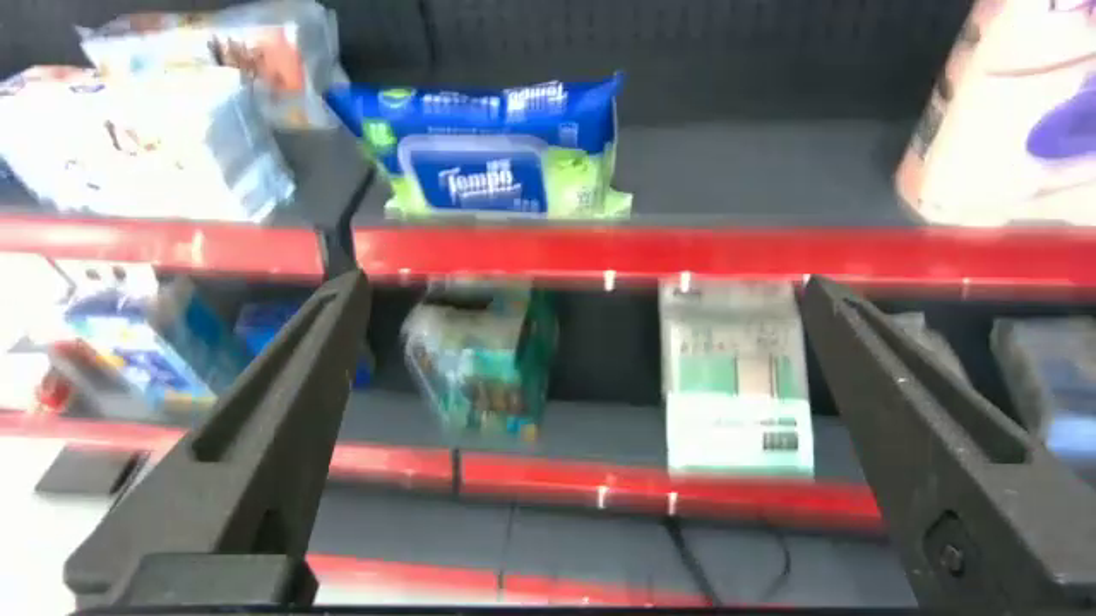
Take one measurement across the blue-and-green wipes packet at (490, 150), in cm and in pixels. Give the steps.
Real span ~ 18.2 cm
Edge pixels: (366, 156), (616, 145)
Apparent span = sqrt((616 - 366)**2 + (156 - 145)**2) = 250 px
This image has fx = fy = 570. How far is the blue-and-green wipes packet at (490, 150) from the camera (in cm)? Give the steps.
Depth = focal length * real span / apparent span = 570 * 18.2 / 250 = 41.5 cm
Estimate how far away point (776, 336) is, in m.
0.713
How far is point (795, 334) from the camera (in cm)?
71.6
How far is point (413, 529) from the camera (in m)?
1.023
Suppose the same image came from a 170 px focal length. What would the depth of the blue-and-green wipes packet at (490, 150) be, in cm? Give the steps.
Depth = focal length * real span / apparent span = 170 * 18.2 / 250 = 12.4 cm
